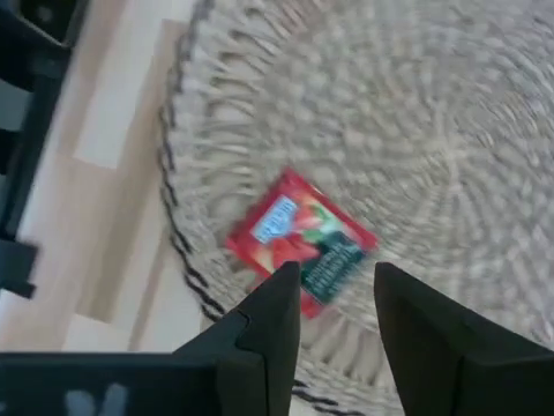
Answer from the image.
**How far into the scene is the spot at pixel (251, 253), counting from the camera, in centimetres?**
23.5 cm

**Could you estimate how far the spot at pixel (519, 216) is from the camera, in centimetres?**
22.8 cm

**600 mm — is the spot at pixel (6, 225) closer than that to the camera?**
yes

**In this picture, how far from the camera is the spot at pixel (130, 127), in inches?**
10.2 in

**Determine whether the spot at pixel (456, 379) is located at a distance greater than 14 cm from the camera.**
no

